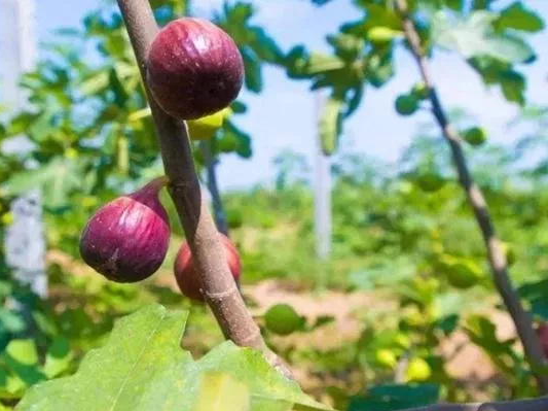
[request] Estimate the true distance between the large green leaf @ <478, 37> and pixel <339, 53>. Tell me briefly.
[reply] My estimate is 0.9 ft.
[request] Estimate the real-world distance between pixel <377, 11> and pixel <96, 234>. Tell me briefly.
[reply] It's about 2.8 ft.
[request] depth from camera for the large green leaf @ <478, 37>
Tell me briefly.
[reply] Somewhere near 6.5 ft.
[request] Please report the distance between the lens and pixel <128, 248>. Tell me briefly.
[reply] Pixel <128, 248> sits about 4.3 ft away.
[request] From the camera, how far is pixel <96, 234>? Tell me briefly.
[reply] Approximately 4.4 ft.
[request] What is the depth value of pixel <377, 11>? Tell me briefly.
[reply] Estimated at 6.7 ft.
